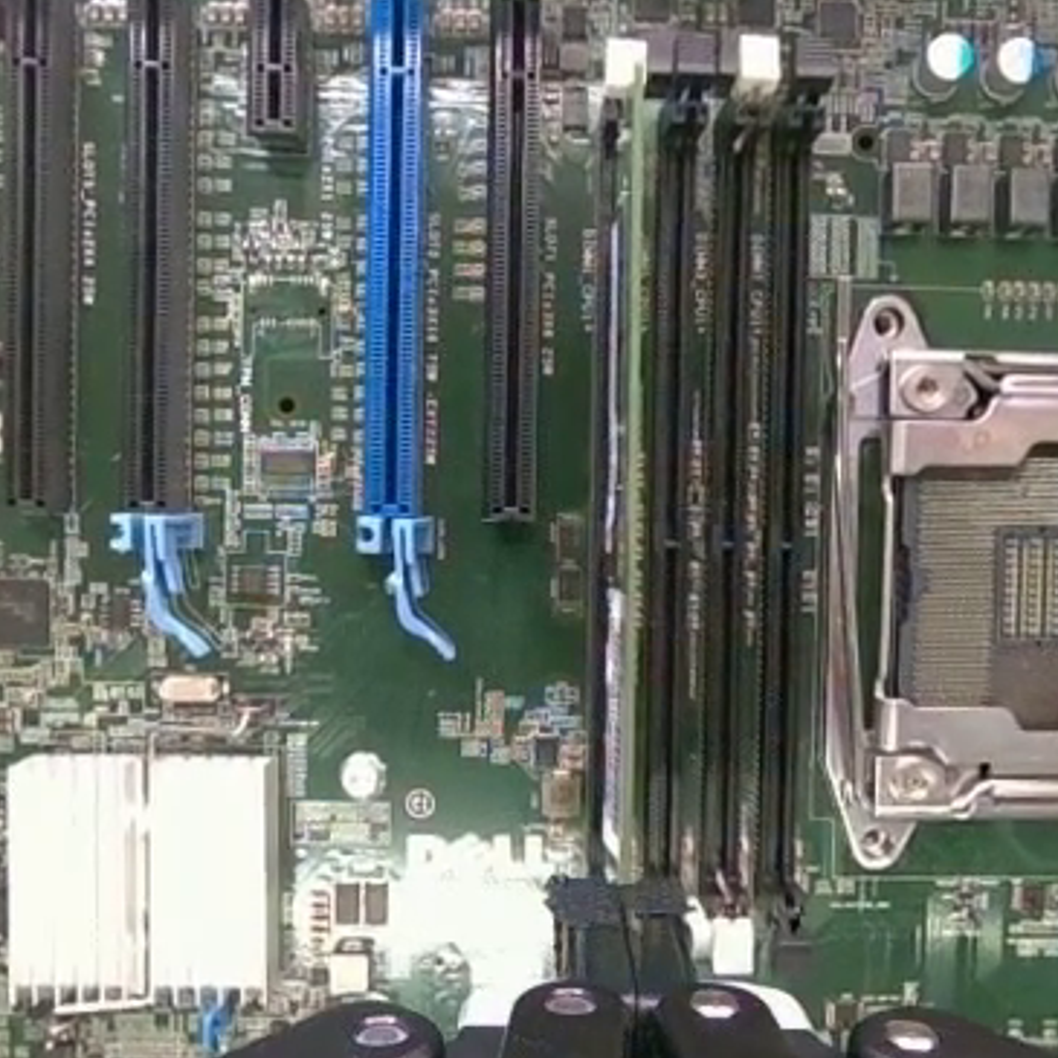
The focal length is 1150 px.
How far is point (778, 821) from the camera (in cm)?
20.6
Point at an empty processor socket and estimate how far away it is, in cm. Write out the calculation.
Location: (1050, 578)
Edges: (1047, 352), (1047, 818)
Size in pixels = 818 - 352 = 466 px
True size ≈ 8.4 cm
Depth = focal length × true size / size in pixels = 1150 × 8.4 / 466 = 20.7 cm
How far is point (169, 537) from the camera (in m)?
0.191
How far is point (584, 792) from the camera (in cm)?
20.6
